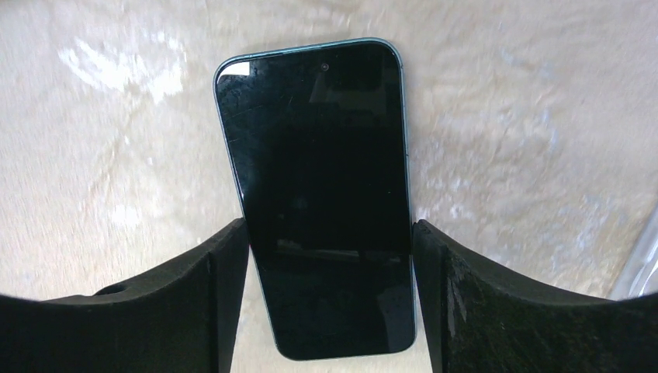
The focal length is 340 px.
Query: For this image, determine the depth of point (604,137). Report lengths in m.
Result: 0.146 meters
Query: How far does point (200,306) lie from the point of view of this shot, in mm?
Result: 91 millimeters
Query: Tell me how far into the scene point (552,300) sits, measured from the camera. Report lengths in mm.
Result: 62 millimeters
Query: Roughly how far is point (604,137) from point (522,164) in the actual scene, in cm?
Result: 3.7 centimeters
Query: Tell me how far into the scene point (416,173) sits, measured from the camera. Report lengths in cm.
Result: 14.8 centimeters
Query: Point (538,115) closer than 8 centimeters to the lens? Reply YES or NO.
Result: NO
